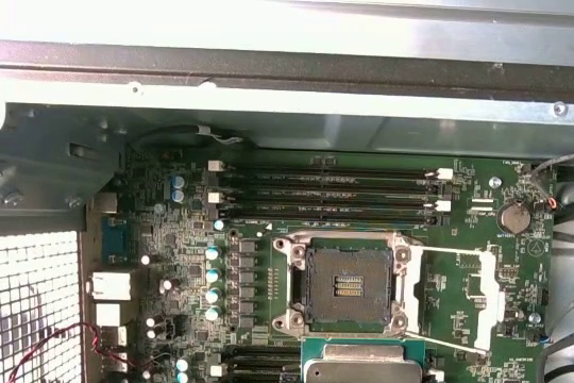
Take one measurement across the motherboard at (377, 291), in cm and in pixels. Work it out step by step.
Physical span ≈ 28.4 cm
Edge pixels: (144, 289), (548, 293)
Span in pixels = √((548 − 144)² + (293 − 289)²) = 404 px
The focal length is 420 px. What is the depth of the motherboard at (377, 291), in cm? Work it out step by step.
Depth = focal length × physical span ÷ span in pixels = 420 × 28.4 ÷ 404 = 29.5 cm
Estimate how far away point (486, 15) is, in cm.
29.8
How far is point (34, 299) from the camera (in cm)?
21.3
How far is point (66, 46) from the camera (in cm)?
13.2
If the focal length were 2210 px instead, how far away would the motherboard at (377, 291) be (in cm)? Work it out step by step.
Depth = focal length × physical span ÷ span in pixels = 2210 × 28.4 ÷ 404 = 155.4 cm
